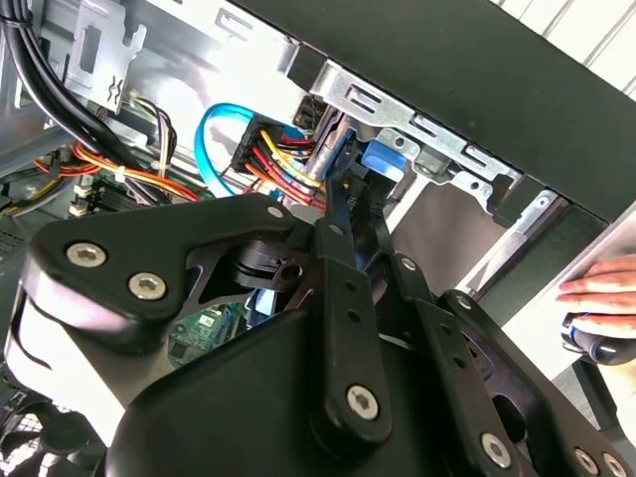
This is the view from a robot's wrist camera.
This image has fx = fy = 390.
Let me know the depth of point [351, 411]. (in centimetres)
Approximately 6.2 cm.
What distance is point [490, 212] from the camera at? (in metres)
Approximately 0.155 m.
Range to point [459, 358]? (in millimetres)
Approximately 86 mm.
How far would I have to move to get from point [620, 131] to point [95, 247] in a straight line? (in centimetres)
Approximately 15.6 cm.
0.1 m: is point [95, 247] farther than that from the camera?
No.
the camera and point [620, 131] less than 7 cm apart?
No.
